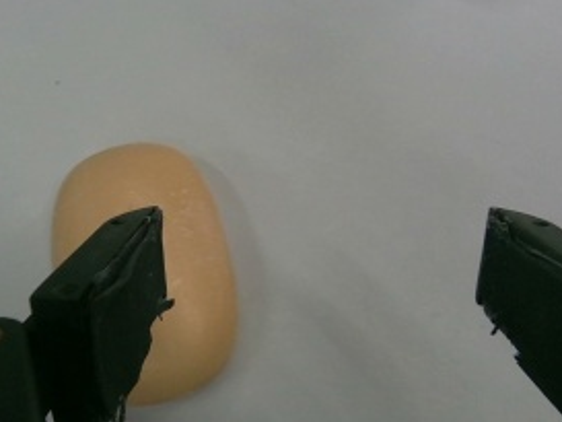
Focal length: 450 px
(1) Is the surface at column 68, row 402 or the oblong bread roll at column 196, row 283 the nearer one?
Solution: the surface at column 68, row 402
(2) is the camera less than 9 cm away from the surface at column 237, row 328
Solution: no
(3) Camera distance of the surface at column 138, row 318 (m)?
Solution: 0.081 m
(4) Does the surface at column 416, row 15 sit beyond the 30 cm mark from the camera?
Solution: no
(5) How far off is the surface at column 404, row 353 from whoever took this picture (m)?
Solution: 0.163 m
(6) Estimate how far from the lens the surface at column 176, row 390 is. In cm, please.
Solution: 14.1 cm
